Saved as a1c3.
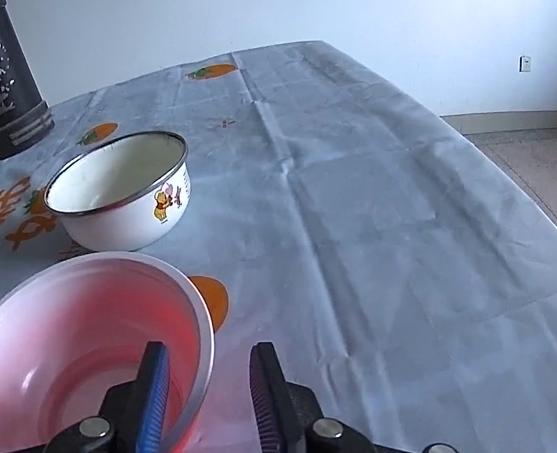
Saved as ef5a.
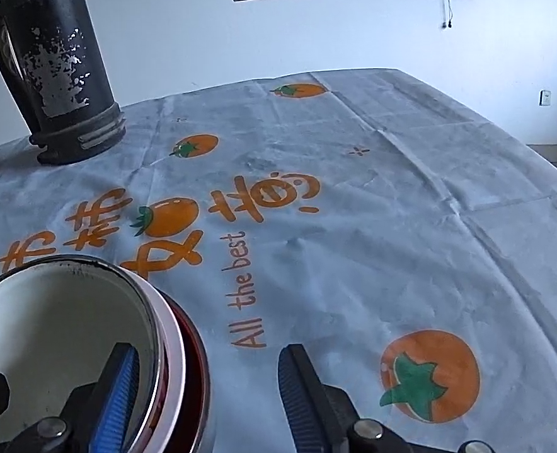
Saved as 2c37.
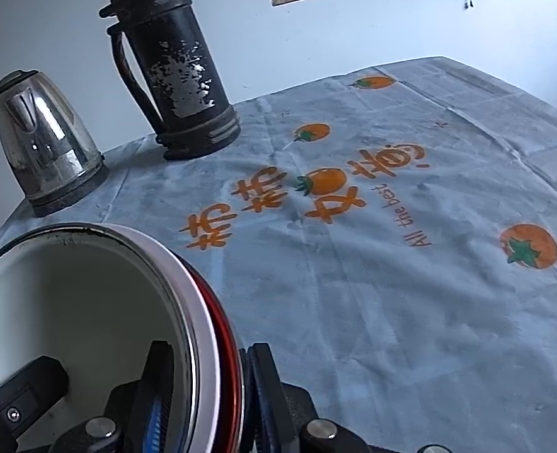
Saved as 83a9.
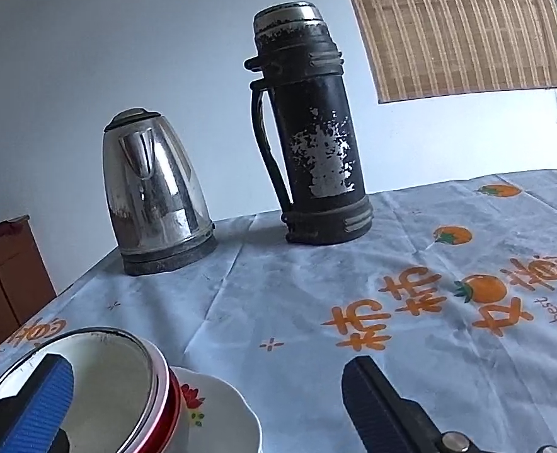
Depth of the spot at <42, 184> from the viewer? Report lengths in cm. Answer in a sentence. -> Its depth is about 204.7 centimetres.
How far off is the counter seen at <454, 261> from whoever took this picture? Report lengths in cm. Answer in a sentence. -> It's about 41.2 centimetres away.
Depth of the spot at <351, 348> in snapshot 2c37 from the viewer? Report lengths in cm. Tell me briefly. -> About 24.0 centimetres from the camera.
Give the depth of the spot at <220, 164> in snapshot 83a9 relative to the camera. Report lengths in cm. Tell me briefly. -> Roughly 188.6 centimetres from the viewpoint.
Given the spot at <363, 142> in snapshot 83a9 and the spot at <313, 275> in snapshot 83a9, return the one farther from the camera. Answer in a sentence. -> I'd go with the spot at <363, 142> in snapshot 83a9.
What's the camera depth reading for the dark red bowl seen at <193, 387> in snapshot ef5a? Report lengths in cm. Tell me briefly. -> 10.7 centimetres, roughly.
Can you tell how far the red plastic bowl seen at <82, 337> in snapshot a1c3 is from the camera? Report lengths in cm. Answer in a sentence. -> It's about 16.3 centimetres away.
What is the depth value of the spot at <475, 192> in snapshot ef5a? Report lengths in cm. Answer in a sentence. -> The spot at <475, 192> in snapshot ef5a sits about 30.2 centimetres away.
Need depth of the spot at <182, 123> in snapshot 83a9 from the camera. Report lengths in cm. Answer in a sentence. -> The spot at <182, 123> in snapshot 83a9 sits about 184.0 centimetres away.
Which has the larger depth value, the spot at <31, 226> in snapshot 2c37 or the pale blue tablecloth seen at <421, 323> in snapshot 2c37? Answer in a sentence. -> The spot at <31, 226> in snapshot 2c37 is the farther one.
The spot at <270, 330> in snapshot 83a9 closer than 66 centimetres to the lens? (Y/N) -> Y.
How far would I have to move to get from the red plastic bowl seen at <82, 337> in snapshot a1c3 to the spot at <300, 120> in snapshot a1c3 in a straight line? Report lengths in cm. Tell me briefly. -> Best guess: 29.3 centimetres.
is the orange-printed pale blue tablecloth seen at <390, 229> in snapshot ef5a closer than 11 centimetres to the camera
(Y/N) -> N.
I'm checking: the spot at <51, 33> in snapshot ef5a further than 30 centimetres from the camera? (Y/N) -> Y.
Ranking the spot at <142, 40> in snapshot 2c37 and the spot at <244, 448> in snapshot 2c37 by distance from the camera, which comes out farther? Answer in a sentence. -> I'd go with the spot at <142, 40> in snapshot 2c37.
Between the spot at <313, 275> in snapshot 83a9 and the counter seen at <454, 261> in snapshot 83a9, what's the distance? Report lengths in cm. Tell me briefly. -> Just about 16.9 centimetres.
